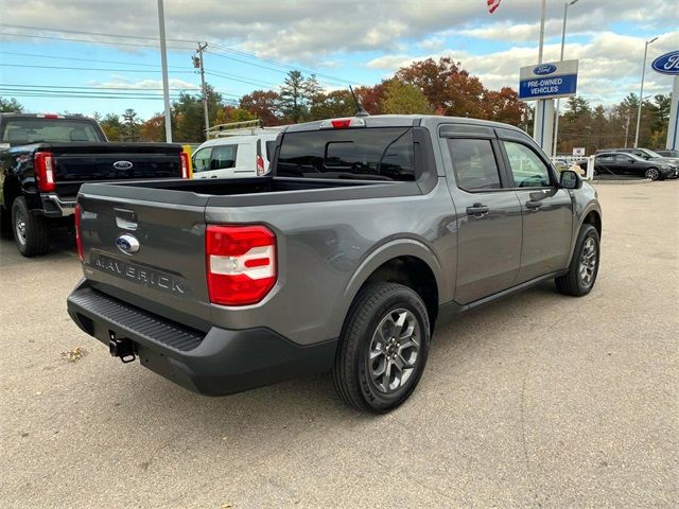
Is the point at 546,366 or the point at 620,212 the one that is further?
the point at 620,212

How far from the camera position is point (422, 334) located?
3289 mm

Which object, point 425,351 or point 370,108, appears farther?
point 370,108

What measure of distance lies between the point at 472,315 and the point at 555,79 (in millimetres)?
22659

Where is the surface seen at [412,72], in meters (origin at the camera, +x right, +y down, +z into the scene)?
(9.28, -23.23, 65.44)

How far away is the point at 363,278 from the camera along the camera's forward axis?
2.80 meters

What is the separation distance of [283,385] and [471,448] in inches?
52.9

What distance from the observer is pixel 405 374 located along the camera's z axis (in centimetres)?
320

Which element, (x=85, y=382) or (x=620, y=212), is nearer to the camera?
(x=85, y=382)

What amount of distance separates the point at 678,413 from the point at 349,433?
6.55ft

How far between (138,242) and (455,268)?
6.69 ft

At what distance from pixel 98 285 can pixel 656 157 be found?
1195 inches

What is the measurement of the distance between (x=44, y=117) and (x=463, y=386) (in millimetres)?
8590

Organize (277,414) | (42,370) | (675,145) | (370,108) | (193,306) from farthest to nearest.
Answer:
(370,108) > (675,145) > (42,370) > (277,414) > (193,306)

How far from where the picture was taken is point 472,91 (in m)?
65.4

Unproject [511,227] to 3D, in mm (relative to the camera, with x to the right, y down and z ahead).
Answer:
(1360, -213, 4043)

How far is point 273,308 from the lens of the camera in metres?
2.42

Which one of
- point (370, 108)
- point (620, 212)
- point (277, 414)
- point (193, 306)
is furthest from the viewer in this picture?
point (370, 108)

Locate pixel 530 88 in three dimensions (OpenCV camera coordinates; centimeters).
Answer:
(924, -801, 2473)

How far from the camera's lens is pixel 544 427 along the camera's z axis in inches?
116

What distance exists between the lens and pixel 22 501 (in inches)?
93.6

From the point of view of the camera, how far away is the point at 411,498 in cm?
236

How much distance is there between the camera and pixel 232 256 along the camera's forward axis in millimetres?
2311
